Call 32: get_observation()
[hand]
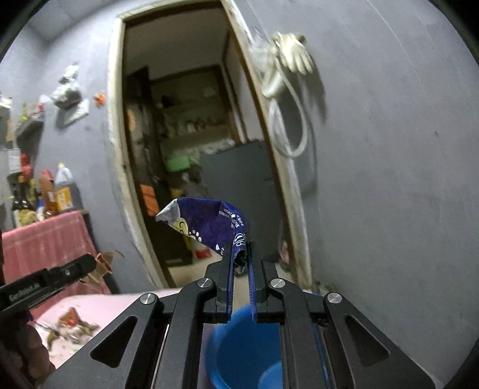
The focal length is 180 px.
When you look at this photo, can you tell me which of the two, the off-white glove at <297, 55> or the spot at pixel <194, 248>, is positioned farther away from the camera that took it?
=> spot at pixel <194, 248>
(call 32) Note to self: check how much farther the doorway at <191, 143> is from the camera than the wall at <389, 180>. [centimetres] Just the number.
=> 155.7
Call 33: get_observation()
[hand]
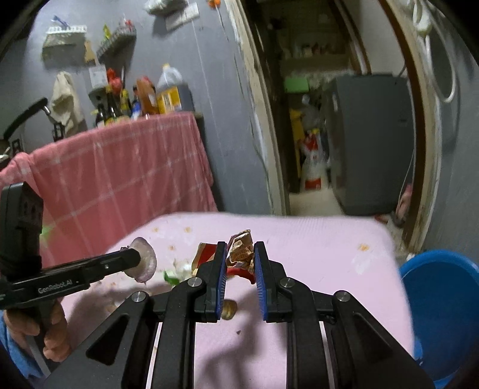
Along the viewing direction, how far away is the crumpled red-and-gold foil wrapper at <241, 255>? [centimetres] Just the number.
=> 11.5
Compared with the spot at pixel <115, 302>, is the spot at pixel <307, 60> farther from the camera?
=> yes
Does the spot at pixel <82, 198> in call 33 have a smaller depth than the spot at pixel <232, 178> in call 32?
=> yes
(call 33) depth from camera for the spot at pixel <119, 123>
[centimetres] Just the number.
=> 33.9
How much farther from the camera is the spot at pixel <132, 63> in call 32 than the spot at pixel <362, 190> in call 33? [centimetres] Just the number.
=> 37.6
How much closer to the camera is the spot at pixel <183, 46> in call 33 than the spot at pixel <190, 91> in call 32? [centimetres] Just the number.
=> 131.7
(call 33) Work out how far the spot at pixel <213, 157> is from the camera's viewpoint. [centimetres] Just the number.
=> 72.7
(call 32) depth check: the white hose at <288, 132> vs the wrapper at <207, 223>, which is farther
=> white hose
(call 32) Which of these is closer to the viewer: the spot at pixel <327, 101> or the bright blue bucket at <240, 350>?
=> bright blue bucket at <240, 350>
